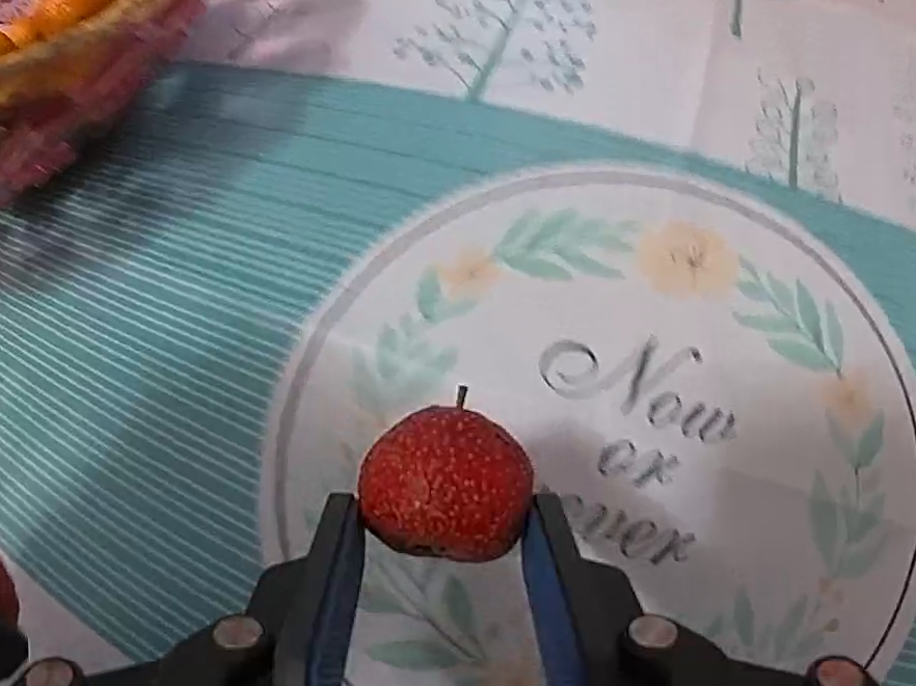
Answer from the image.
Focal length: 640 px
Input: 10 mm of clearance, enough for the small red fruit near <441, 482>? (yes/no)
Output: no
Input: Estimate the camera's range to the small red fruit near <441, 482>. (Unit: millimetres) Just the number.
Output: 108
